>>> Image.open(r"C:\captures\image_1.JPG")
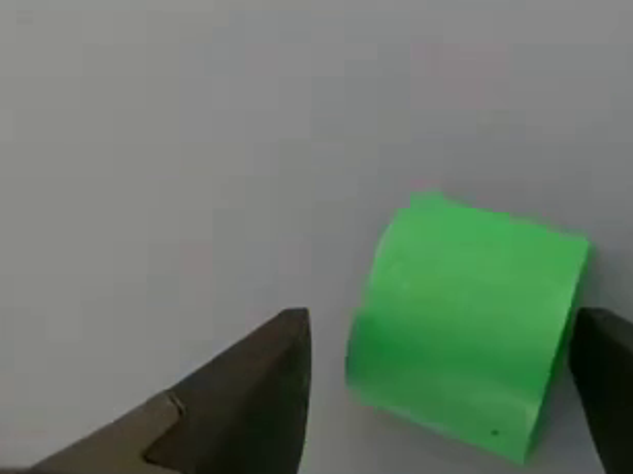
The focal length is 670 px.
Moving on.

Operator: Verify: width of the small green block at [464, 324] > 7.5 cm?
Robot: nope
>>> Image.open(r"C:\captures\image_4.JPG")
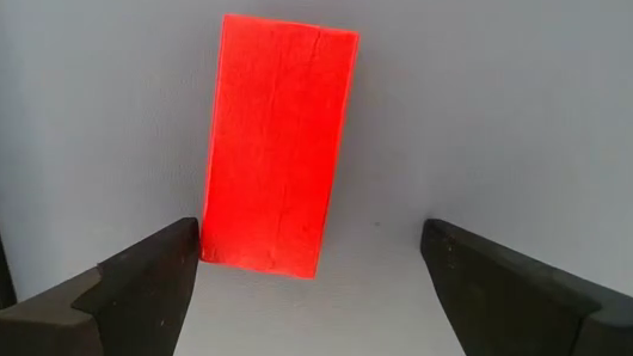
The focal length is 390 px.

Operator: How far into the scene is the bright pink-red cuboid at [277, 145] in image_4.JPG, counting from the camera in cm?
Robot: 8.5 cm
